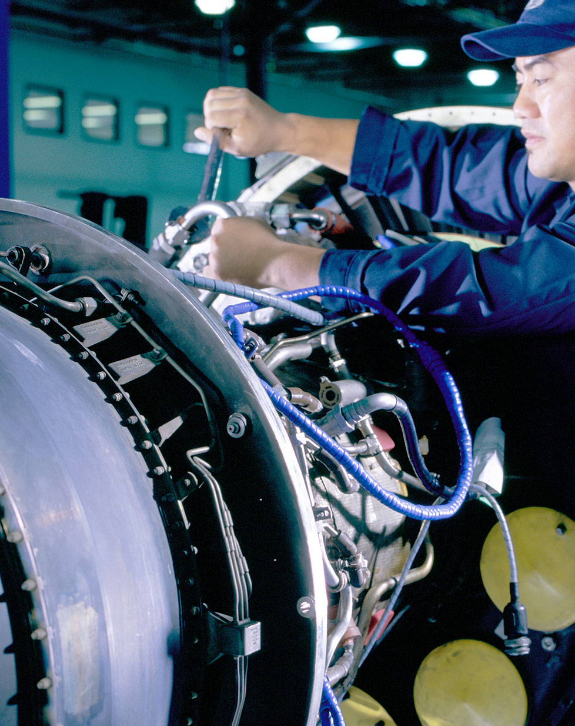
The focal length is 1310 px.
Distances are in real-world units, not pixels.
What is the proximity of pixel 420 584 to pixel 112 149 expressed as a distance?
12136mm

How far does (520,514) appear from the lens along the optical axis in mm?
1571

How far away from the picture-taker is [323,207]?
197cm

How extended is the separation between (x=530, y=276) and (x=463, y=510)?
33 cm

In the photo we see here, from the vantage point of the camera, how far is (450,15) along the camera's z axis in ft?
34.9

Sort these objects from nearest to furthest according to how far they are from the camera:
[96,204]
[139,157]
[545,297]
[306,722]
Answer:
[306,722] < [545,297] < [96,204] < [139,157]

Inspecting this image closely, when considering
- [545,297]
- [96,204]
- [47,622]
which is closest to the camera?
[47,622]

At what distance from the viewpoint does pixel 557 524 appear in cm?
155

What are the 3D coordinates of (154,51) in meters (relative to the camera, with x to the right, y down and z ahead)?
(-1.33, -3.15, 13.73)

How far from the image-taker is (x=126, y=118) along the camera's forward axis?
13577mm

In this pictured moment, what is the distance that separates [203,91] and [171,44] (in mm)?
1582

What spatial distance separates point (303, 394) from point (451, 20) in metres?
10.5

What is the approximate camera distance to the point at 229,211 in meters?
1.58

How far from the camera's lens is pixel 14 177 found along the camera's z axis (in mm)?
11019

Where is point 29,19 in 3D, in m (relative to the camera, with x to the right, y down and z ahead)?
(-2.19, -2.91, 11.63)

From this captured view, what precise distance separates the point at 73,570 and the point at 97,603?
0.03 metres

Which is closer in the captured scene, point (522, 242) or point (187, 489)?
point (187, 489)

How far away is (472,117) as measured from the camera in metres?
2.22

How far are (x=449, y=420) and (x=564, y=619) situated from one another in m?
0.28

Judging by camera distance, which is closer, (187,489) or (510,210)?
(187,489)

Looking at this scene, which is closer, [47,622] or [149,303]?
[47,622]

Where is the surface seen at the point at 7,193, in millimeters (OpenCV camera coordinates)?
(-1073, -645, 5200)

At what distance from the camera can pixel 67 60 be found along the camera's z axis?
12791 millimetres
